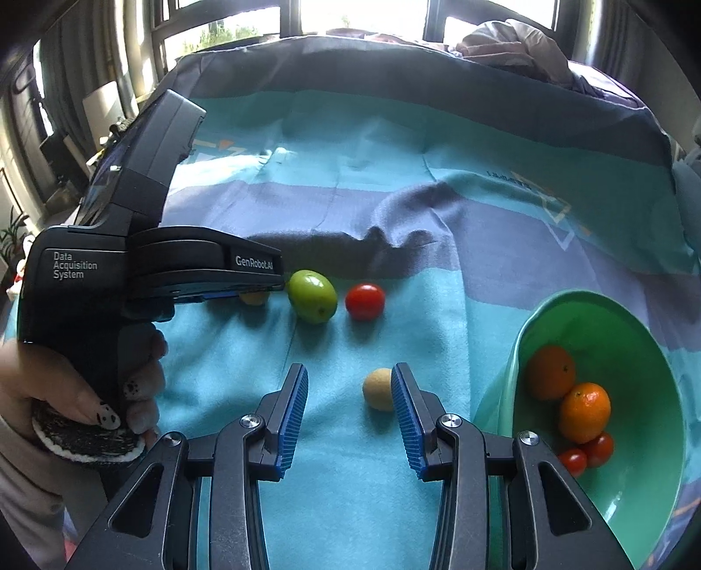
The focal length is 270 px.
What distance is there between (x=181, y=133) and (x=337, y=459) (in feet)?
0.622

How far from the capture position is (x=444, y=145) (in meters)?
0.388

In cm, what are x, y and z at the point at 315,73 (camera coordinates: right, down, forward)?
(-6.3, -41.9, 36.3)

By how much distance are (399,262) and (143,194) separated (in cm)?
18.0

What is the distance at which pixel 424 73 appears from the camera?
0.354m

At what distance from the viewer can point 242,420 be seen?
0.260ft

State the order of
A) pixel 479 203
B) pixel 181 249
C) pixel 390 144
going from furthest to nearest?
pixel 390 144 → pixel 479 203 → pixel 181 249

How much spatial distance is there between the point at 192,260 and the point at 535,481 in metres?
0.123

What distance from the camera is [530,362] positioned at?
15.7 centimetres

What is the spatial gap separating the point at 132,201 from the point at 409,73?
517 millimetres

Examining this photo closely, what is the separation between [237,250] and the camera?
0.096 meters

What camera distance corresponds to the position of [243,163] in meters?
0.351

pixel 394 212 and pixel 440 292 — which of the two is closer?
pixel 440 292

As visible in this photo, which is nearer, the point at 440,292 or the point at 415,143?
the point at 440,292

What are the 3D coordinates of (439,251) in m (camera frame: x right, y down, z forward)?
(0.071, -0.039, 0.202)

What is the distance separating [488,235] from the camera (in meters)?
0.268

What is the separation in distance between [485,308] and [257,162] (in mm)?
360

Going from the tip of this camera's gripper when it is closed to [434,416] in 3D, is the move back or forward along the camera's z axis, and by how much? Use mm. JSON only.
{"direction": "back", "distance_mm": 46}

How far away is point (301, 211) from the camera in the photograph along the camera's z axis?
0.901 feet

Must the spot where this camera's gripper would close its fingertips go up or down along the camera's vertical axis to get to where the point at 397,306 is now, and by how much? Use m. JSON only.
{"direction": "up", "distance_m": 0.032}

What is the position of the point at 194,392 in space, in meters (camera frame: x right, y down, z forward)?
(-0.105, 0.062, 0.155)

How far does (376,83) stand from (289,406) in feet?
1.695

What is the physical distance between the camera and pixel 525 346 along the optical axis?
0.498 feet

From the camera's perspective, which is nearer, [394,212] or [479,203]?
[394,212]

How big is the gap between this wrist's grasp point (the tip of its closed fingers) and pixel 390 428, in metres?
0.055

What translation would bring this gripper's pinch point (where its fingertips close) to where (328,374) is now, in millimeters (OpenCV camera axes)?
(-15, 13, 47)

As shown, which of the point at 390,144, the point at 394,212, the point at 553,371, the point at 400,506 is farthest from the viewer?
the point at 390,144
